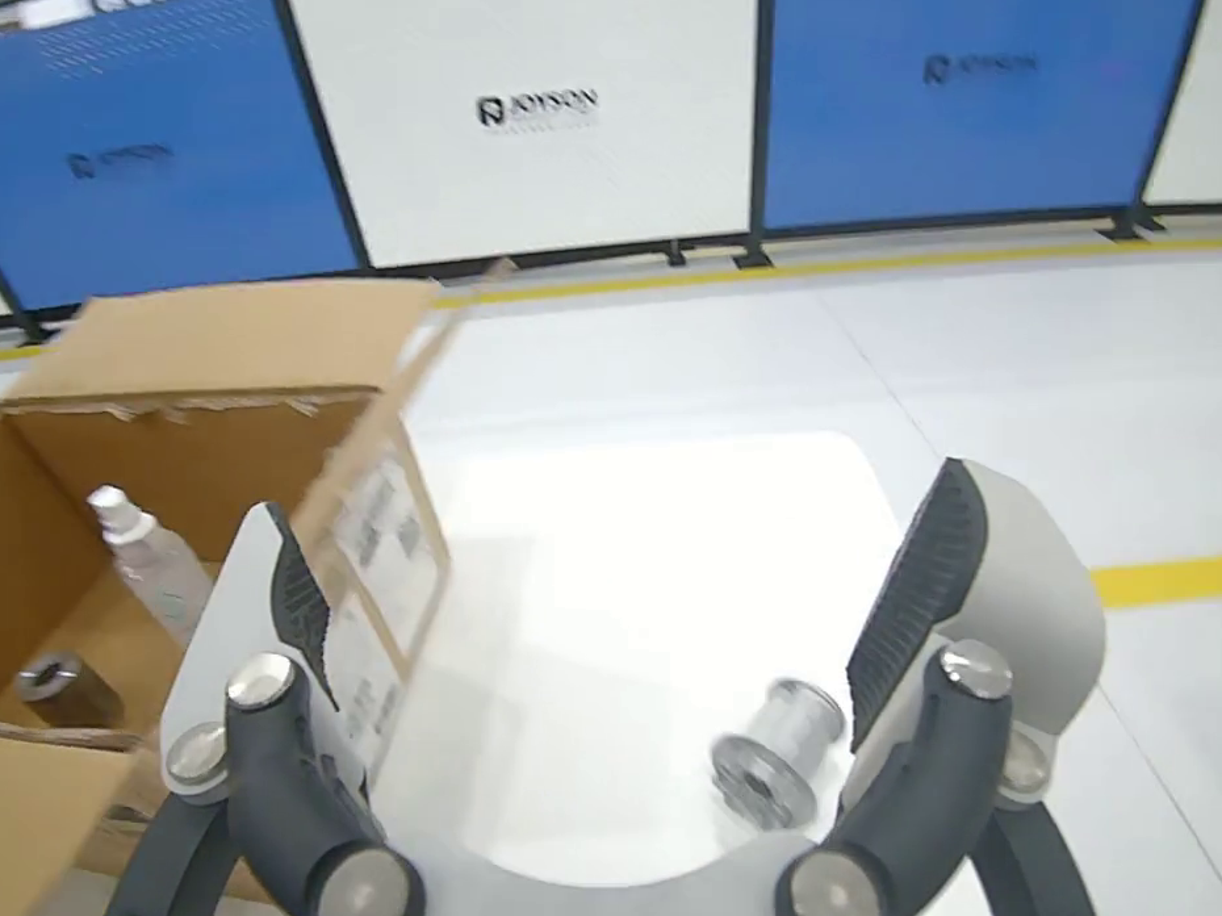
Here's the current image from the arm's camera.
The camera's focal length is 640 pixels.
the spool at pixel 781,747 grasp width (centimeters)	4.8
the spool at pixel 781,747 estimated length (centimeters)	7.2
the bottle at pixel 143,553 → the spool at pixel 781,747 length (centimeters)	36.8
